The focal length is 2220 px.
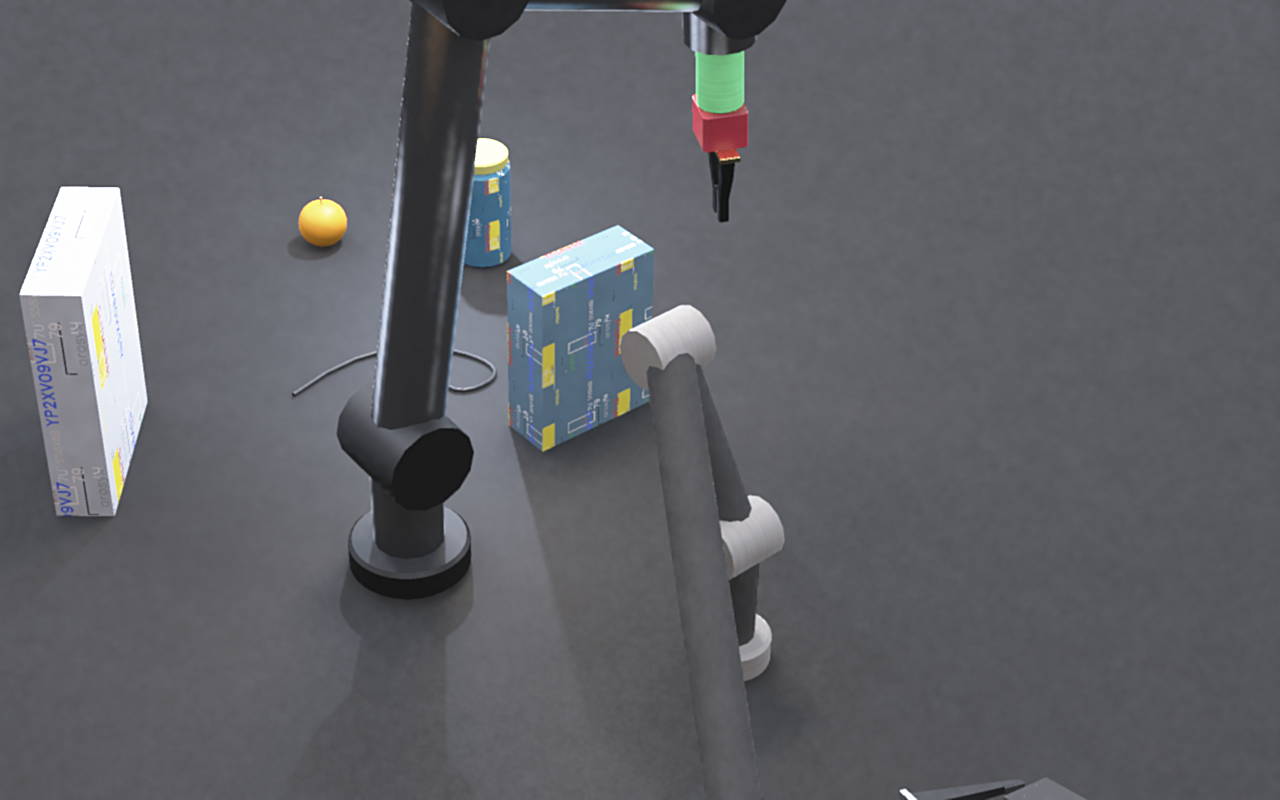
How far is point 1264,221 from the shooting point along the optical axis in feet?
9.51

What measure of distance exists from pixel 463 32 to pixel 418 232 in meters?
0.21

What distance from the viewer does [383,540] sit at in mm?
2257

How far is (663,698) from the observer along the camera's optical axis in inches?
84.86

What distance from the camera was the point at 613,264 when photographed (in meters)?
2.40

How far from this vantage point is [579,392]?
2.46 m

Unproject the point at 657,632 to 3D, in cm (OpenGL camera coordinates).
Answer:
(1.8, -23.4, -223.1)

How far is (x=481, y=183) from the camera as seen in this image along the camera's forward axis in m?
2.68

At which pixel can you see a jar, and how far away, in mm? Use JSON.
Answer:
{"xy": [489, 208], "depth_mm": 2706}

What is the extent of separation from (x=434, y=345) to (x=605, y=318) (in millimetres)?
343

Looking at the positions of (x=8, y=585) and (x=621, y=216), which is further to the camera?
(x=621, y=216)

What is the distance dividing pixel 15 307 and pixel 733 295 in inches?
34.13

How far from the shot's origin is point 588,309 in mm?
2400

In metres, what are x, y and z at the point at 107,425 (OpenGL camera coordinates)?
(-0.555, -0.027, -2.315)

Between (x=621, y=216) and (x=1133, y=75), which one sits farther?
(x=1133, y=75)

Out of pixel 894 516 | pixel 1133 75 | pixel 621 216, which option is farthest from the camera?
pixel 1133 75

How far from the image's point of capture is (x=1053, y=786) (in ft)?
6.33

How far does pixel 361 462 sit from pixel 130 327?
0.38 m
